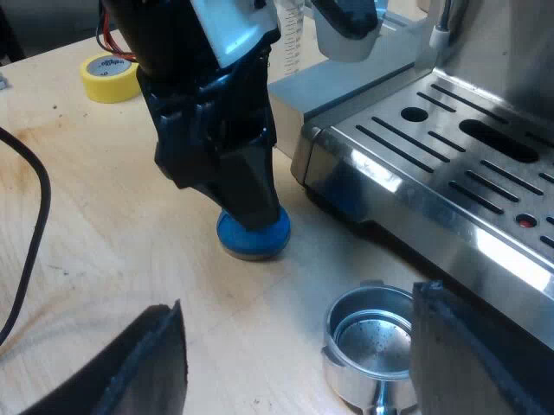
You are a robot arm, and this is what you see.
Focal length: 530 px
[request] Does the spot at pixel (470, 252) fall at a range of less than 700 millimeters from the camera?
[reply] Yes
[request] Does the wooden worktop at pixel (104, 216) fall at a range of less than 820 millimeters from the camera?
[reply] Yes
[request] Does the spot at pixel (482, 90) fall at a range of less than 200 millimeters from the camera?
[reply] No
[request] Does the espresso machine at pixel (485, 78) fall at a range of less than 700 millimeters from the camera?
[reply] Yes
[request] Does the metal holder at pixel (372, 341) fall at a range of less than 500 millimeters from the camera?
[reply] Yes
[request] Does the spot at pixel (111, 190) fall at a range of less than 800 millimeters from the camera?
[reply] Yes
